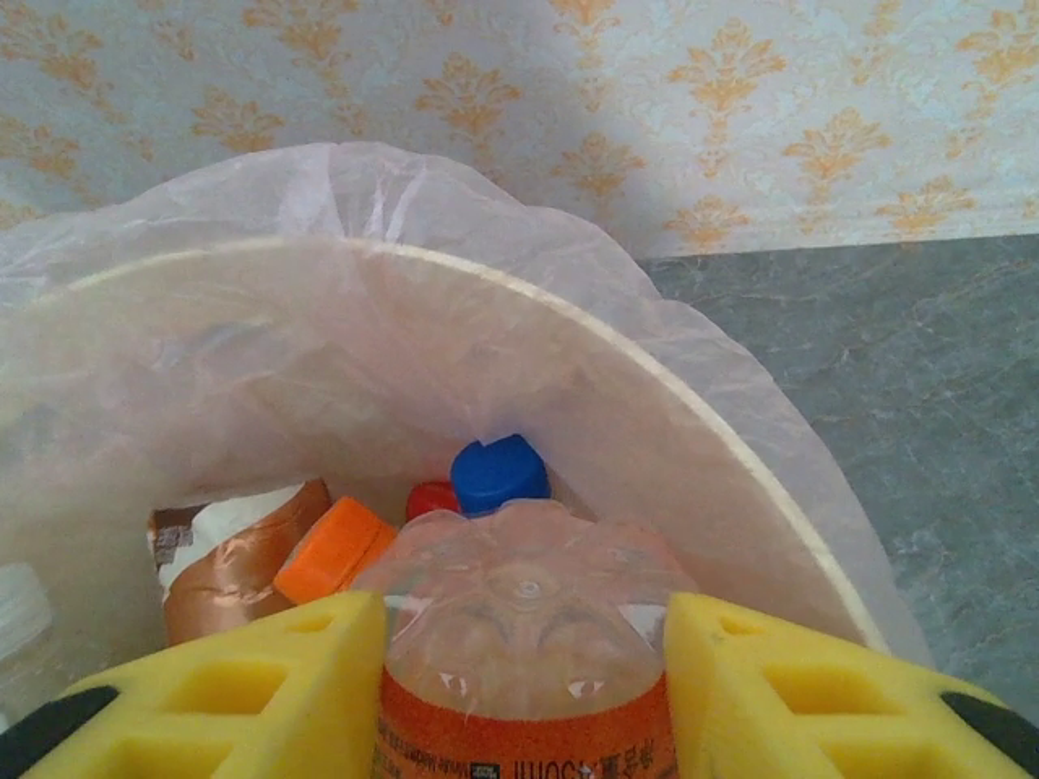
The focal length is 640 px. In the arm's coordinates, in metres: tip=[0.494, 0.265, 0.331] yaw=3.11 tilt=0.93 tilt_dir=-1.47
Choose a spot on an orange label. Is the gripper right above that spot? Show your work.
Orange label: at (528, 744)
Spot straight below the gripper: (528, 622)
Error right in the image ≈ 0.002 m
Error up in the image ≈ -0.015 m
Image right, in the arm's axes = (cos(yaw), sin(yaw)) = (cos(3.11), sin(3.11)) = (-1.000, 0.032)
Image up, in the arm's axes = (-sin(yaw), cos(yaw)) = (-0.032, -1.000)
Move = error right × image right + error up × image up = 0.002 × (-1.000, 0.032) + (-0.015) × (-0.032, -1.000) = (-0.002, 0.015) m
Goal = tip + move = (0.494, 0.265) + (-0.002, 0.015) = (0.492, 0.280) m
Length of the move = √((-0.002)² + 0.015²) = 0.015 m
Lined up (within 0.02 m)? 0.015 < 0.02, so yes
